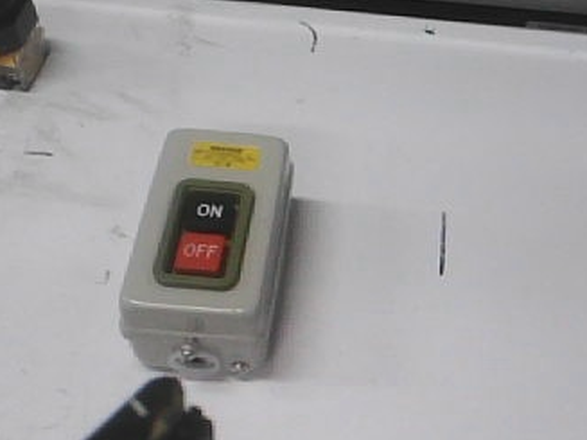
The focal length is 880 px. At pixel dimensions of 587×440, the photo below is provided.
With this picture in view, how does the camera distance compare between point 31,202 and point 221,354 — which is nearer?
point 221,354

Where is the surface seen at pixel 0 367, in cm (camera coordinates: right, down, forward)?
(-12.1, 6.1, 39.0)

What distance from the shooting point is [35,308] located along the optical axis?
40.7 centimetres

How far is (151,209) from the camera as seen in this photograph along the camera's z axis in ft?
1.229

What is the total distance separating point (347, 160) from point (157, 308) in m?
0.149

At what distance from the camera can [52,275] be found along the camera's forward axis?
41.7 cm

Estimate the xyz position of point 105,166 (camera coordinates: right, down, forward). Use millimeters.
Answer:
(-93, -27, 456)

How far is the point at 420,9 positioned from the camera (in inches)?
20.78

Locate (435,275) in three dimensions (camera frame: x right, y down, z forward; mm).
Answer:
(67, 26, 412)

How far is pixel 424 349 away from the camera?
0.389 metres

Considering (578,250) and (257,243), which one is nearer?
(257,243)

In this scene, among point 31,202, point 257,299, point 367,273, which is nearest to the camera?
point 257,299

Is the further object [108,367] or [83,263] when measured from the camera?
[83,263]

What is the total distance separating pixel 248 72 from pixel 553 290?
0.677 ft

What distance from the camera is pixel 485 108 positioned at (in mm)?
478

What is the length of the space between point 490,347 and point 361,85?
0.568 feet

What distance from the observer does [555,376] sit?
0.379m

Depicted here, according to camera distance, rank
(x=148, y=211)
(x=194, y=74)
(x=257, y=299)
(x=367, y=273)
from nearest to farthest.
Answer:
(x=257, y=299) < (x=148, y=211) < (x=367, y=273) < (x=194, y=74)

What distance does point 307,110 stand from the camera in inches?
18.81

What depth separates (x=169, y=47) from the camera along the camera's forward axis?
19.99 inches

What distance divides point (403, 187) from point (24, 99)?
205 millimetres

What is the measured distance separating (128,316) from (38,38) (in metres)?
0.202

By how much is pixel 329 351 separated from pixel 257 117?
0.476 feet
